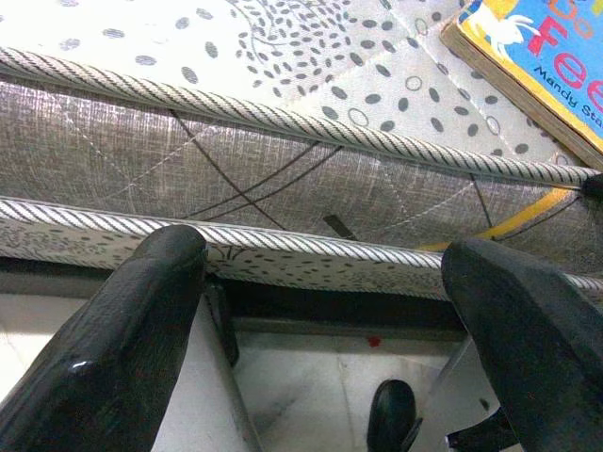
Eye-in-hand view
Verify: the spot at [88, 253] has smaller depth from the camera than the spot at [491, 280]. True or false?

false

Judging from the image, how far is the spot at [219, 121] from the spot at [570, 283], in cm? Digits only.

14.5

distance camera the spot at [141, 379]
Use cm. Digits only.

6.4

